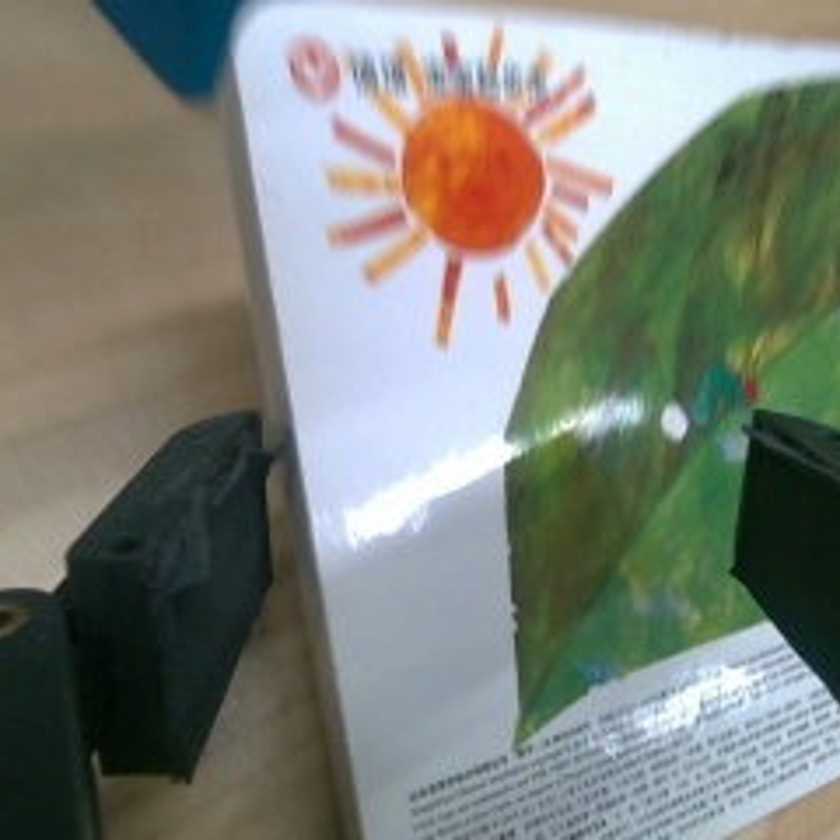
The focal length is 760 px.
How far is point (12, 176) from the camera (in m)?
0.136
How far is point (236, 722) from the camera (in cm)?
11.1
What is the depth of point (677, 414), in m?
0.102
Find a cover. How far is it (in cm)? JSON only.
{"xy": [617, 232], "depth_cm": 10.2}
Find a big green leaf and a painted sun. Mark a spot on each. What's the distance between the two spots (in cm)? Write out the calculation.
Big green leaf: pixel (803, 222), depth ≈ 12.0 cm
Painted sun: pixel (470, 187), depth ≈ 9.4 cm
Gap across the image ≈ 5.4 cm
Depth gap = 12.0 − 9.4 = 2.6 cm
Total distance = √(gap across the image² + depth gap²) = √(5.4² + 2.6²) = 6.0 cm
